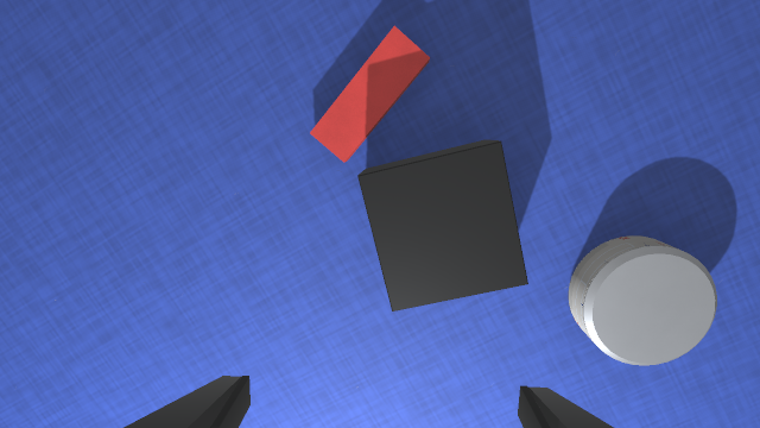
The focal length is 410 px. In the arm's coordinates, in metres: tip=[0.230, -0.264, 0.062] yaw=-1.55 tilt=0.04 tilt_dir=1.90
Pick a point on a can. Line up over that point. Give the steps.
Can: at (643, 300)
Going straight down, the gripper lands at: (397, 243)
Gap right in the image ≈ 0.161 m
Gap up in the image ≈ -0.037 m
Image right, in the arm's axes = (cos(yaw), sin(yaw)) = (cos(-1.55), sin(-1.55)) = (0.021, -1.000)
Image up, in the arm's axes = (-sin(yaw), cos(yaw)) = (1.000, 0.021)
Move = gap right × image right + gap up × image up = 0.161 × (0.021, -1.000) + (-0.037) × (1.000, 0.021) = (-0.034, -0.162) m
New position = tip + move = (0.230, -0.264) + (-0.034, -0.162) = (0.196, -0.426) m
Length of the move = √((-0.034)² + (-0.162)²) = 0.166 m
Lined up before moving (within 0.02 m)? 0.166 ≥ 0.02, so no
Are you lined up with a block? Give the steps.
Block: at (371, 94)
Going straight down, the gripper lands at: (397, 243)
Gap right in the image ≈ -0.021 m
Gap up in the image ≈ 0.091 m
Image right, in the arm's axes = (cos(yaw), sin(yaw)) = (cos(-1.55), sin(-1.55)) = (0.021, -1.000)
Image up, in the arm's axes = (-sin(yaw), cos(yaw)) = (1.000, 0.021)
Move = gap right × image right + gap up × image up = -0.021 × (0.021, -1.000) + 0.091 × (1.000, 0.021) = (0.091, 0.023) m
New position = tip + move = (0.230, -0.264) + (0.091, 0.023) = (0.321, -0.241) m
Length of the move = √(0.091² + 0.023²) = 0.094 m
Lined up (within 0.02 m)? 0.094 ≥ 0.02, so no
